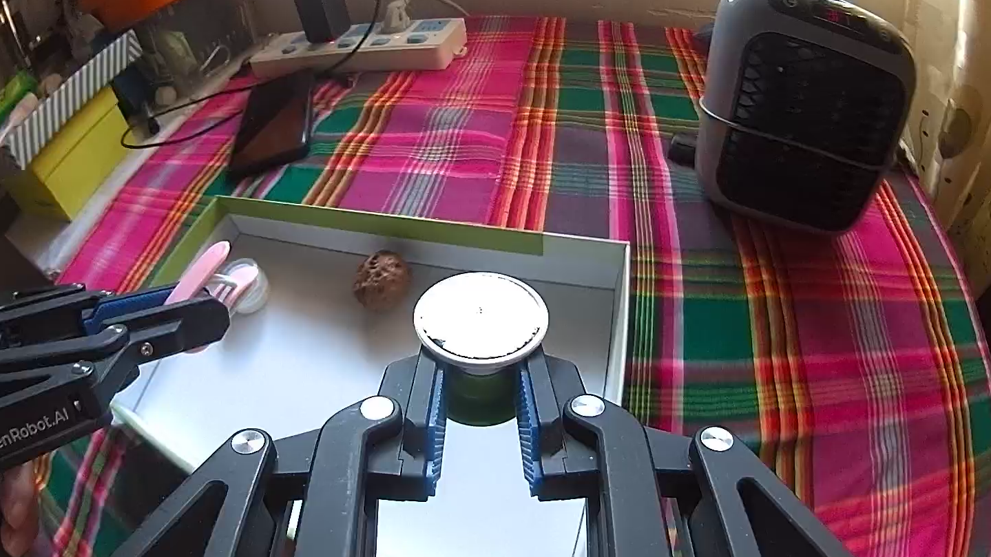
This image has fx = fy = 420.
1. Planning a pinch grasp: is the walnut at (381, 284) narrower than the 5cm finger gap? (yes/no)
yes
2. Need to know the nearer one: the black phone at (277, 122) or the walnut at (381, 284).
the walnut
